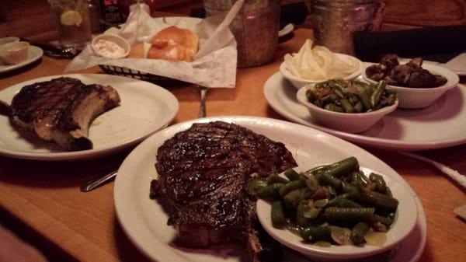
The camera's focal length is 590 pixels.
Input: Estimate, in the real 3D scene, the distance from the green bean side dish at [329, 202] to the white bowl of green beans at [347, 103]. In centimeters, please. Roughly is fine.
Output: 22
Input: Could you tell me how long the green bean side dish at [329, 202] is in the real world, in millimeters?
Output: 133
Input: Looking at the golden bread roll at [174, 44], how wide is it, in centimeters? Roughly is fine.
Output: 8
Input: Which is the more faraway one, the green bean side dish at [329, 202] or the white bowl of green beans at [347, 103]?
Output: white bowl of green beans
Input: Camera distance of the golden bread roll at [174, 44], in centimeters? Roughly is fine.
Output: 94
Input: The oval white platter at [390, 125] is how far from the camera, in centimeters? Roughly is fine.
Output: 75
